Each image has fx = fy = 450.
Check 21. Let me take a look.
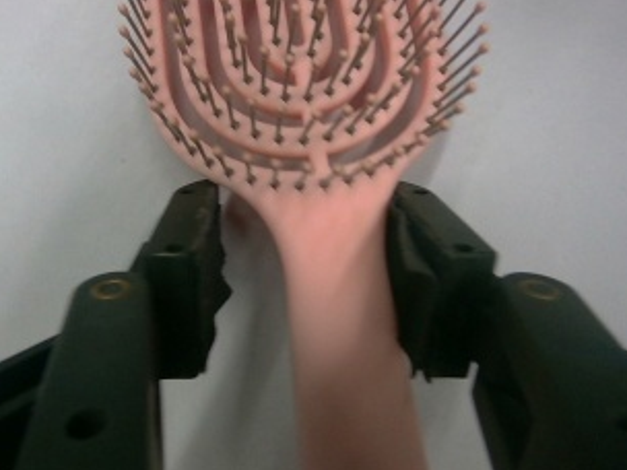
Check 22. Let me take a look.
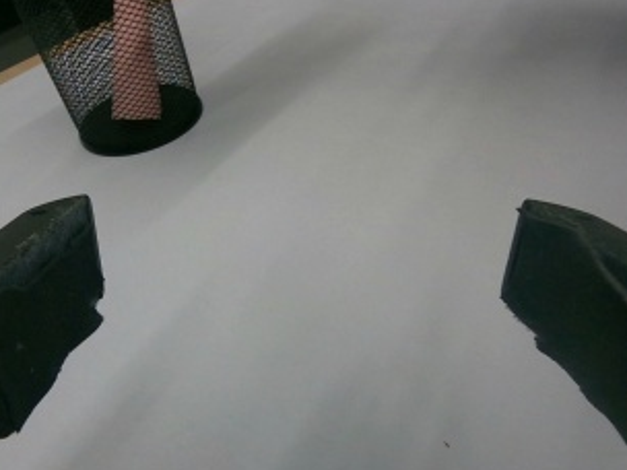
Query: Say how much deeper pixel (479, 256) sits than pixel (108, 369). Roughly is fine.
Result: Seen from the camera, pixel (479, 256) lies further off than pixel (108, 369) by about 0.03 m.
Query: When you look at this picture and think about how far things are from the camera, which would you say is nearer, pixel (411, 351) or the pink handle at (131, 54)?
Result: Pixel (411, 351) and the pink handle at (131, 54) differ in depth, and the closer of them is pixel (411, 351).
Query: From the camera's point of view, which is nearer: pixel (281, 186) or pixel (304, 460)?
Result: Of pixel (281, 186) and pixel (304, 460), the lower depth value goes to pixel (304, 460).
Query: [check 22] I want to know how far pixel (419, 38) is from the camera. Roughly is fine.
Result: The depth at pixel (419, 38) is 0.35 m.
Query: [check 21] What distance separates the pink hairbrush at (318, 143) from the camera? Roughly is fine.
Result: The estimated depth of the pink hairbrush at (318, 143) from the camera is 0.09 m.
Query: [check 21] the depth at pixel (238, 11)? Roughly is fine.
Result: The photo places pixel (238, 11) at a depth of 0.09 m.
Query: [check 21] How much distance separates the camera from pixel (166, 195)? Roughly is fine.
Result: The photo places pixel (166, 195) at a depth of 0.11 m.
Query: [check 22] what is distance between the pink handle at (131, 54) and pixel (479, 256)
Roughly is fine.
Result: The distance of the pink handle at (131, 54) from pixel (479, 256) is about 0.21 m.
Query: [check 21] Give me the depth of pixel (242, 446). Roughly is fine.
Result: Seen from the camera, pixel (242, 446) lies at a depth of 0.11 m.
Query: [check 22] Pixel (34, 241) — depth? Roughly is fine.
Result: In camera coordinates, pixel (34, 241) has a depth of 0.07 m.
